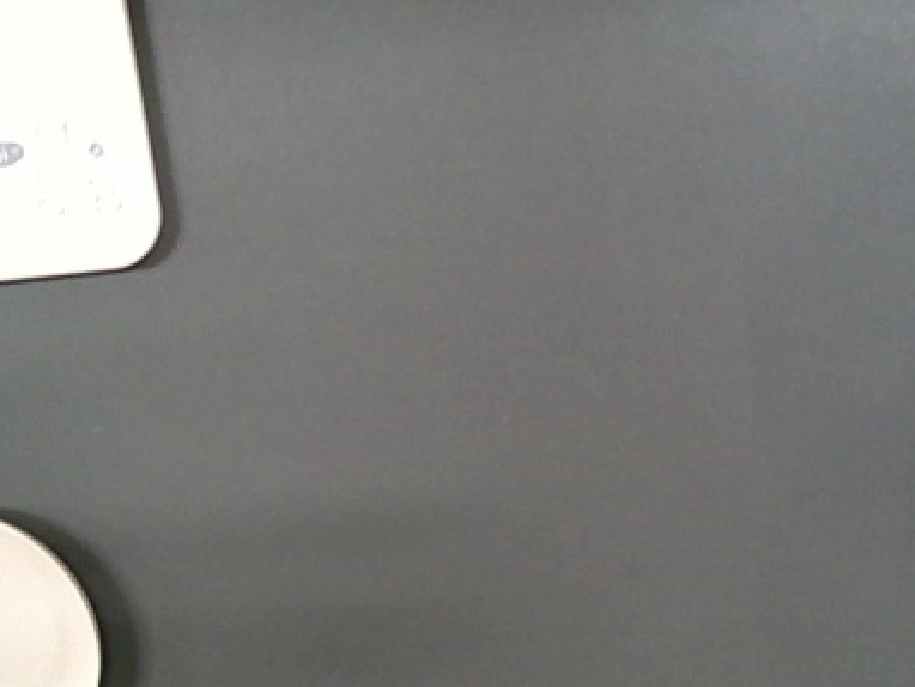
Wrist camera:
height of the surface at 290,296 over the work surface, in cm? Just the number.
0.0
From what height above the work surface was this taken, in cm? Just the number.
58.1
